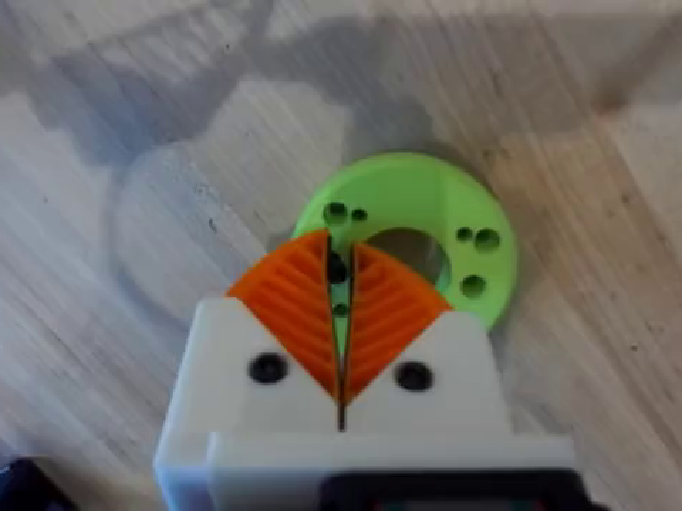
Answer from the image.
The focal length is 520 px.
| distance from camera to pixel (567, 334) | 228 millimetres |
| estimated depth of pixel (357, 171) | 201 millimetres |
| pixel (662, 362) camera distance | 230 millimetres |
